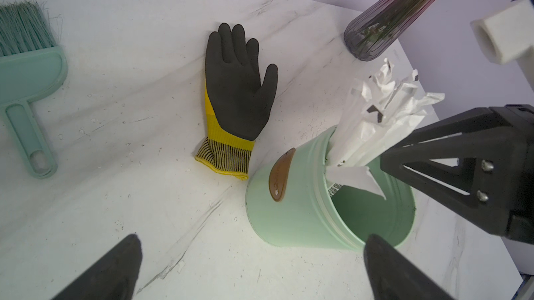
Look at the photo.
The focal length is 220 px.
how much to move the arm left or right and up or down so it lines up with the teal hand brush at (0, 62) 265 millimeters to the left, 34 millimeters up
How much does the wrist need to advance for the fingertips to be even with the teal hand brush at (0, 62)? 171 millimeters
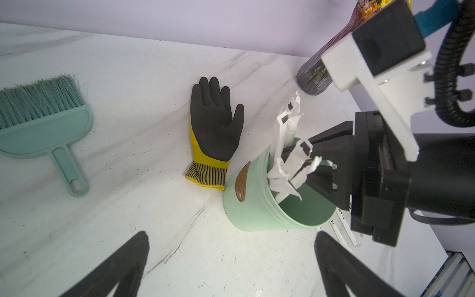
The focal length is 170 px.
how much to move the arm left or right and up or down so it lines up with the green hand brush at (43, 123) 286 millimeters to the left, 4 millimeters up
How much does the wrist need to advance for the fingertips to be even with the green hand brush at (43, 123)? 177 millimeters
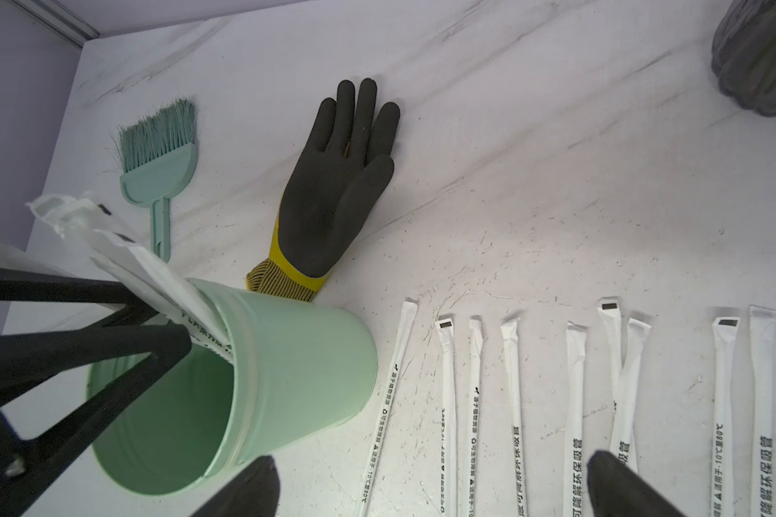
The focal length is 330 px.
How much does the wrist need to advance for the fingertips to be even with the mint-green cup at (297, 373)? 90 millimeters
